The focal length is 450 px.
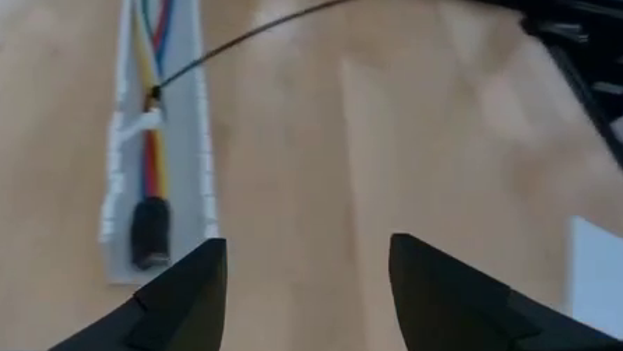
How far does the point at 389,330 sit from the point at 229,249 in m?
0.099

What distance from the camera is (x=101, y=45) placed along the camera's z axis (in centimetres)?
34.0

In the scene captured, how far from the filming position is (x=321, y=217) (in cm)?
29.0

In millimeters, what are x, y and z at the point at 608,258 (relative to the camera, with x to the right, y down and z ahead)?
(209, 59, 341)

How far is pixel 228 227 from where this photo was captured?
265 millimetres

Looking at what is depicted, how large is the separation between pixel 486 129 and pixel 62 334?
35.5 centimetres

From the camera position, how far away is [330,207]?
298 millimetres

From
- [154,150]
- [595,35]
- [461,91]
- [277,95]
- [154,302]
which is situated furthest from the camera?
[595,35]

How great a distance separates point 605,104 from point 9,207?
79.0 cm

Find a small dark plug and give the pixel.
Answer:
(151, 227)

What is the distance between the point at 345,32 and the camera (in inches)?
17.78

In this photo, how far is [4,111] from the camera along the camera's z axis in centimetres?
27.2

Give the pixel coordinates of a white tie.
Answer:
[137,125]

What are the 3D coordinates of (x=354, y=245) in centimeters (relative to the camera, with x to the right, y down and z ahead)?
(2.5, 4.3, 28.3)

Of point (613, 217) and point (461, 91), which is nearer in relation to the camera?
point (613, 217)

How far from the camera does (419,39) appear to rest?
48.2cm

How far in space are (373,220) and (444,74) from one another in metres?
0.211

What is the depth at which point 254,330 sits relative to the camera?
229 millimetres

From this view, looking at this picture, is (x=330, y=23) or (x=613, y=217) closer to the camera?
(x=613, y=217)
